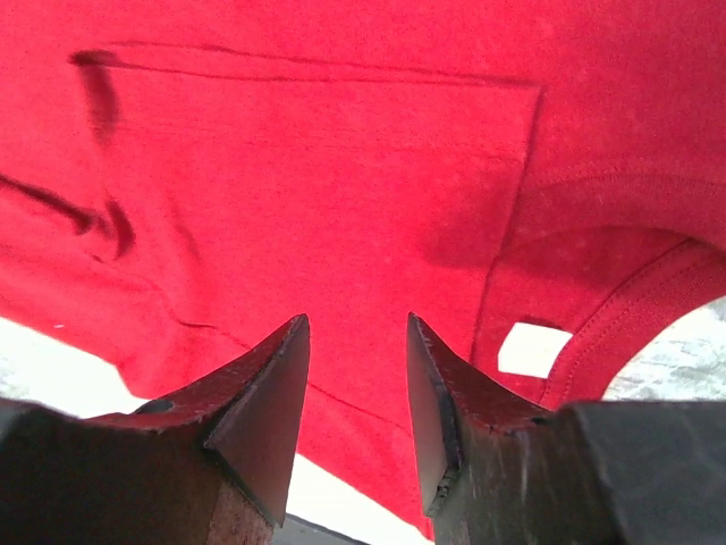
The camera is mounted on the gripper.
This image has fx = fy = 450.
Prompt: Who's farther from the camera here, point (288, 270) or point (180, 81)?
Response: The more distant is point (288, 270).

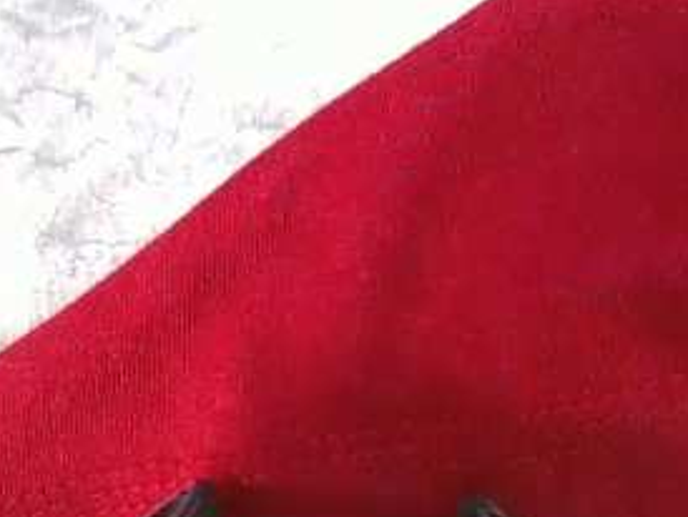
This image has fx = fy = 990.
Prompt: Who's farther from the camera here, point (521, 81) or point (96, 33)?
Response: The more distant is point (96, 33).

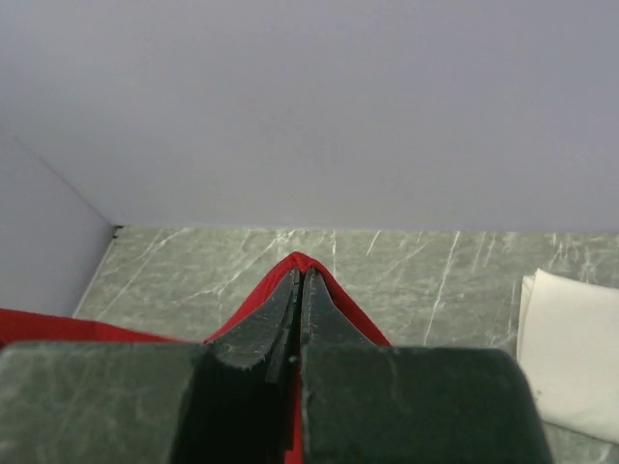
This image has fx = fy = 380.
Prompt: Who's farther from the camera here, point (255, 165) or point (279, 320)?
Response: The more distant is point (255, 165).

